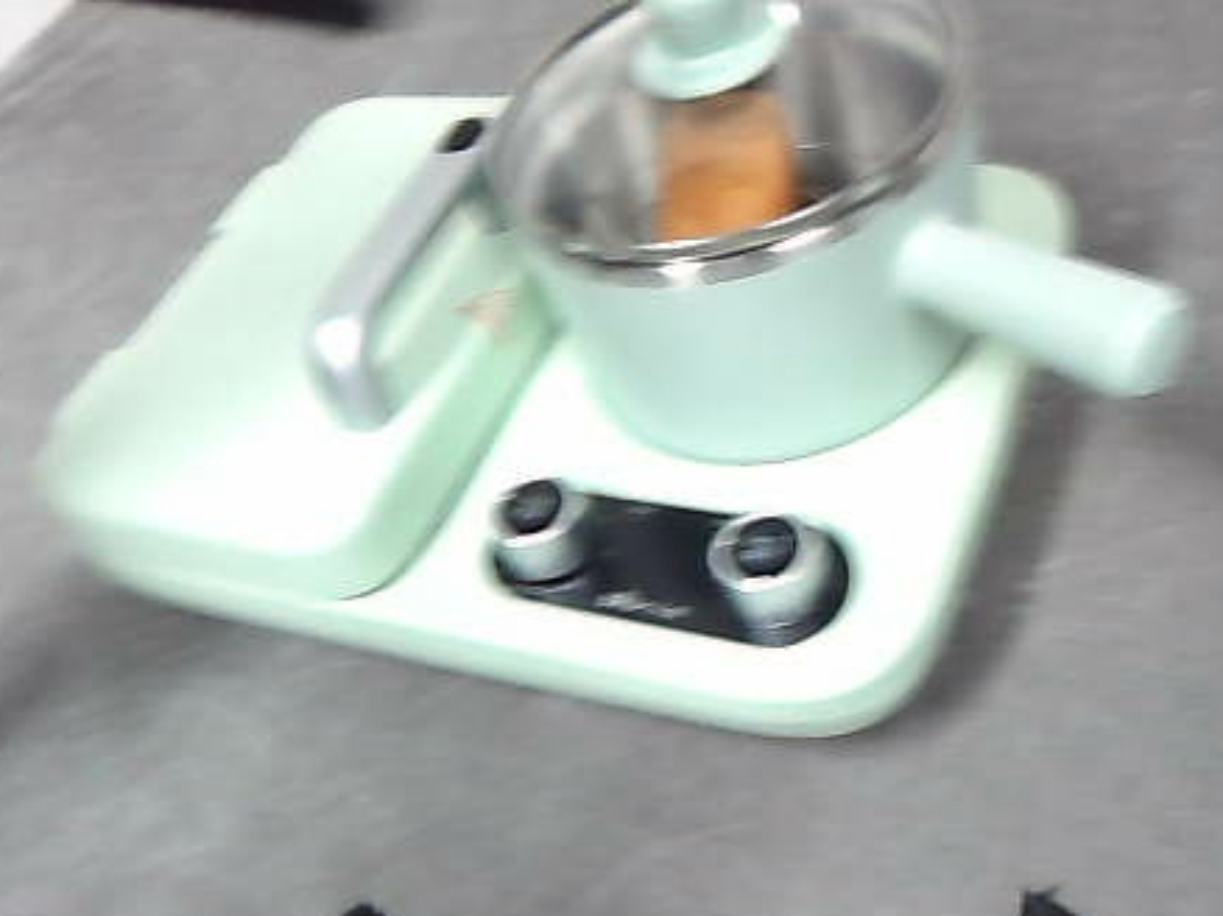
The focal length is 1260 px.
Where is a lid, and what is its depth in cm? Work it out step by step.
Location: (607, 87)
Edges: (501, 128), (953, 128)
Size in the image = 953 - 501 = 452 px
Physical size ≈ 14.8 cm
Distance = focal length × physical size / size in the image = 1260 × 14.8 / 452 = 41.3 cm
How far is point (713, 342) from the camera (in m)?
0.392
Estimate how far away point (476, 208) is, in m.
0.468
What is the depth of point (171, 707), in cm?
51.8
